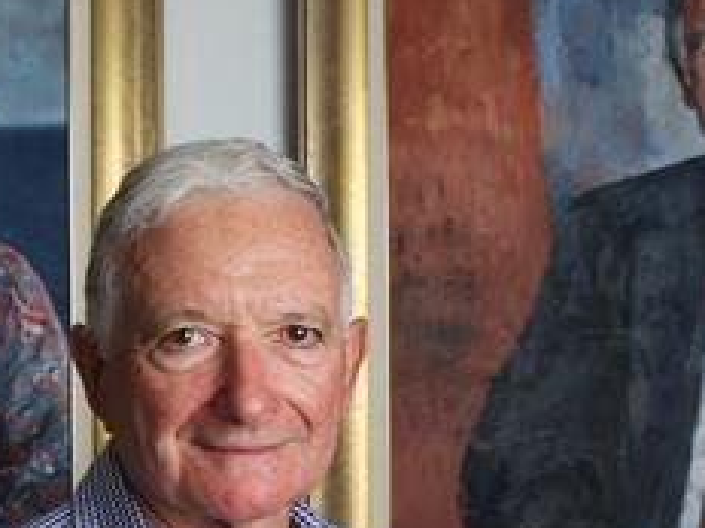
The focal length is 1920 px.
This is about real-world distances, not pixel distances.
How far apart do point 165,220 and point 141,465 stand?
0.19 metres

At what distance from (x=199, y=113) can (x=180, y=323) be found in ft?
2.45

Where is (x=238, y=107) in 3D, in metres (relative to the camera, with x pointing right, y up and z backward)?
(-0.13, 0.17, -2.15)

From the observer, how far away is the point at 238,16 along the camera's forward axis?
2.15 meters

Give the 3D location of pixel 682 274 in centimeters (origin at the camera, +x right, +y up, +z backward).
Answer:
(36, -1, -216)

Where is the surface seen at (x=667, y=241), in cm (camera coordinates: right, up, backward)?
(35, 3, -216)

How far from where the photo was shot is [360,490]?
7.00ft

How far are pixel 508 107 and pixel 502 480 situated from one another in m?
0.42

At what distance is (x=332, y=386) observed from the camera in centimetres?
150

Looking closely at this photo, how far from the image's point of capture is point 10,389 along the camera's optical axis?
2.10 metres

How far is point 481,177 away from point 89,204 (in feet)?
1.43

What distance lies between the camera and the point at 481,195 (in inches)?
84.8

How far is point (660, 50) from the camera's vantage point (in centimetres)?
216

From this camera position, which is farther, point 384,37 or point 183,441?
point 384,37

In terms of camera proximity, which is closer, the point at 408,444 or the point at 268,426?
the point at 268,426

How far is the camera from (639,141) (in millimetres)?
2163

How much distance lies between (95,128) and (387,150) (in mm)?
323

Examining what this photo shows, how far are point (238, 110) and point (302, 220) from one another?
70 centimetres

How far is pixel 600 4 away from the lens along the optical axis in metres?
2.16

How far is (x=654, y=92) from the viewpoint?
216 centimetres
